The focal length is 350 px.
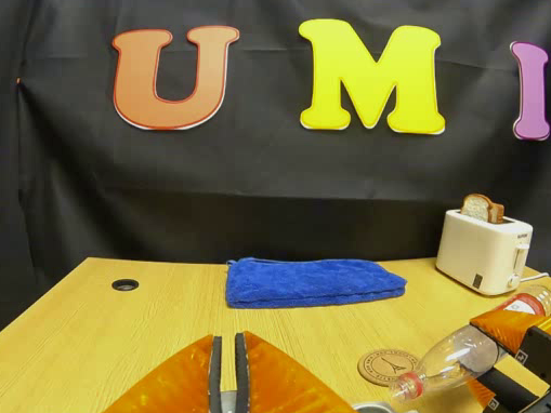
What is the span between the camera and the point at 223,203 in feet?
2.332

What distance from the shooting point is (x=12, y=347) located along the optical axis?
31.7 centimetres

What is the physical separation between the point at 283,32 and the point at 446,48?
0.392 metres

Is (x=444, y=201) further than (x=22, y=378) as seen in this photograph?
Yes

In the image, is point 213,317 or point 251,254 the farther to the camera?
point 251,254

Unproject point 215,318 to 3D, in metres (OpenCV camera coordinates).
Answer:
(-0.088, 0.199, 0.507)

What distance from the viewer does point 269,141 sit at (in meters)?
0.703

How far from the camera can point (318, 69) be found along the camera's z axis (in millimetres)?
686

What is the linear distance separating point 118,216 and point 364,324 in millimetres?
565

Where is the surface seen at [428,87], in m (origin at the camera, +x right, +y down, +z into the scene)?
(0.351, -0.297, 0.684)

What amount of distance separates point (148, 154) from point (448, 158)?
66.0 centimetres

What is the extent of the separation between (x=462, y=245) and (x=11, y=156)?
1025 millimetres

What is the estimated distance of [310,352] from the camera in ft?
1.398

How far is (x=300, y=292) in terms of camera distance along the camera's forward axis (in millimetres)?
570

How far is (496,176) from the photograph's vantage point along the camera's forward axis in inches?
28.27

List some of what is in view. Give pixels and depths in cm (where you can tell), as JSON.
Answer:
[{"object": "bottle", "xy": [462, 350]}, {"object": "coaster", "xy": [386, 367], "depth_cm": 38.4}]

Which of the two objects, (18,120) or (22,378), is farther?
(18,120)

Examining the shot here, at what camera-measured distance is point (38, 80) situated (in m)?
0.638
